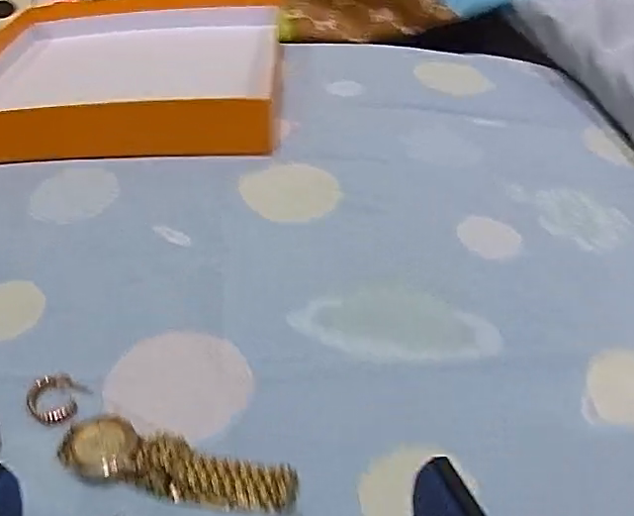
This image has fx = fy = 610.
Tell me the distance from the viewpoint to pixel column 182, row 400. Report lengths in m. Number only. 0.187
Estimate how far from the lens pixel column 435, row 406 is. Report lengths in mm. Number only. 188
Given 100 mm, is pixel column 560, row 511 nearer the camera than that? No.
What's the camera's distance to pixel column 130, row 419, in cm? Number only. 18.0
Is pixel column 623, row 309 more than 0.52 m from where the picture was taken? No.
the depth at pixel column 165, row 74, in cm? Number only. 37.8
